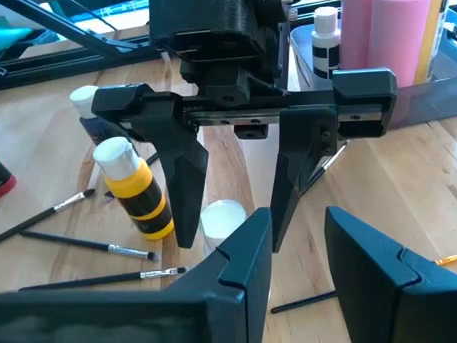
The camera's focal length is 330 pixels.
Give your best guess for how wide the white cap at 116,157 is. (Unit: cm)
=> 2.6
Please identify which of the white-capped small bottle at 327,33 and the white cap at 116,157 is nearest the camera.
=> white cap
